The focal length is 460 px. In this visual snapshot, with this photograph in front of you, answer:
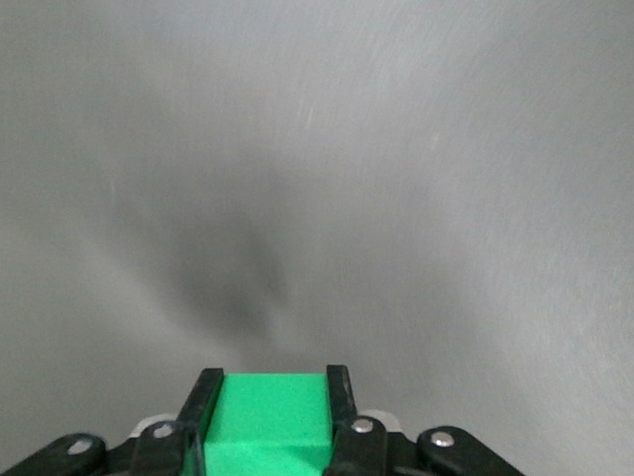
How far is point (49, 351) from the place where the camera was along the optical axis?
0.21m

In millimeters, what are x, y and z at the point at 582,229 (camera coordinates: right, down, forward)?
(106, -4, 185)

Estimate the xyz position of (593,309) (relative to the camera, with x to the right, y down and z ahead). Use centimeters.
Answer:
(11.5, 3.0, 19.3)

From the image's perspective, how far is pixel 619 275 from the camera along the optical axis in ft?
0.62

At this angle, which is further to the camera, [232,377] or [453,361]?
[453,361]

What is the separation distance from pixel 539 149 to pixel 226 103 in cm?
12.3

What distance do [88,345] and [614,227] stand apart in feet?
0.77

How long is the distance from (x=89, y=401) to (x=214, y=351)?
0.07 meters

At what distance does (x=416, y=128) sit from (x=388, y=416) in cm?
10.6

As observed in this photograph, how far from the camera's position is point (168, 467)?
97 millimetres

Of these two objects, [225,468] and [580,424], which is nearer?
[225,468]

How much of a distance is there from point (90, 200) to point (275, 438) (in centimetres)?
13.1

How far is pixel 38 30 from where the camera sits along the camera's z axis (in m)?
0.18

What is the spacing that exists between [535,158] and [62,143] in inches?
7.53

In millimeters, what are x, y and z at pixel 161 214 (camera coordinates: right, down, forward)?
(-66, -10, 193)

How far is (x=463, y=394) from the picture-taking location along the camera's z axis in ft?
0.68

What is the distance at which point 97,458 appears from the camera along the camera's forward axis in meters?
0.11

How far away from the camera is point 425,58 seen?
0.17m

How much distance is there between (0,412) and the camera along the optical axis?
0.22 m

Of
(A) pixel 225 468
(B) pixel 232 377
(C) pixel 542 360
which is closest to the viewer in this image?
(A) pixel 225 468

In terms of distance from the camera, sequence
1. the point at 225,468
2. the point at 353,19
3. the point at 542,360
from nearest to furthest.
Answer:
the point at 225,468 < the point at 353,19 < the point at 542,360

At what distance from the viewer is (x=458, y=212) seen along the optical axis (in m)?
0.19
